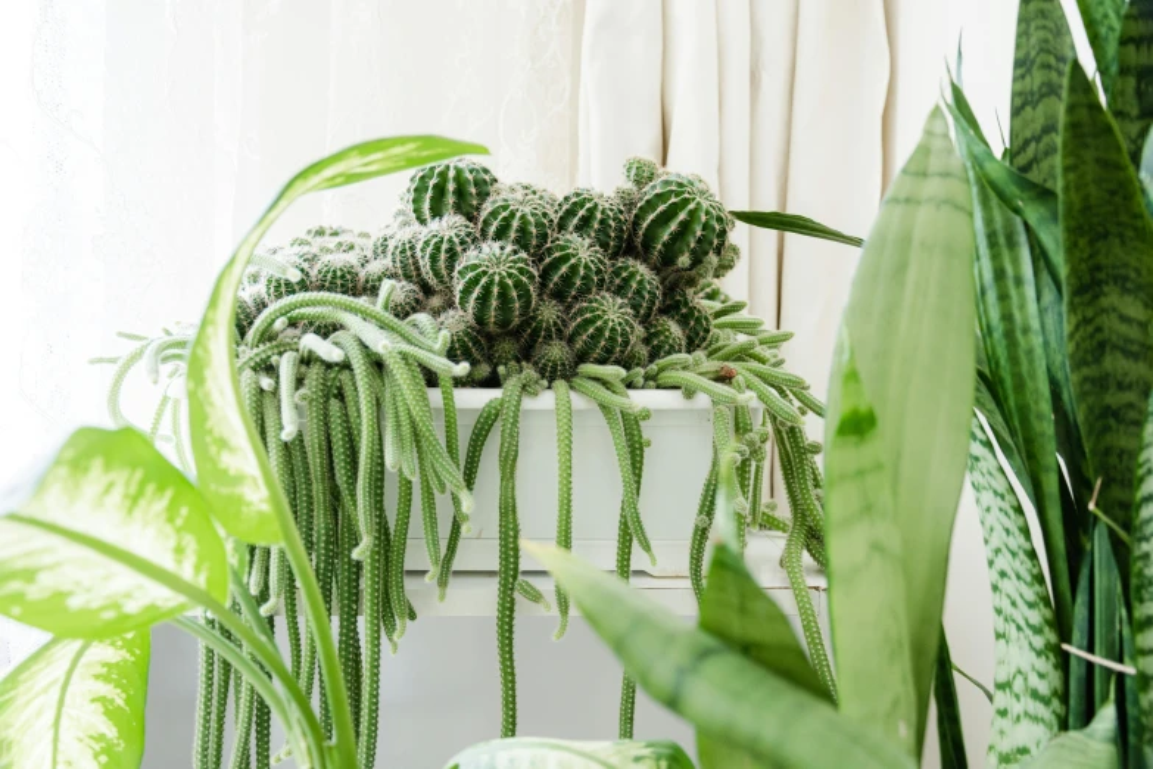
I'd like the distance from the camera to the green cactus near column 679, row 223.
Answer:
0.919 m
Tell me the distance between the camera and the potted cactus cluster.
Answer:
0.898 m
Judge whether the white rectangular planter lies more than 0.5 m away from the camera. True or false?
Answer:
true
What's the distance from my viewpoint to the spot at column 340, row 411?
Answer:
0.835 m
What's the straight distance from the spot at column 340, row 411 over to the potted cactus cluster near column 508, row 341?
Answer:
0.147 m
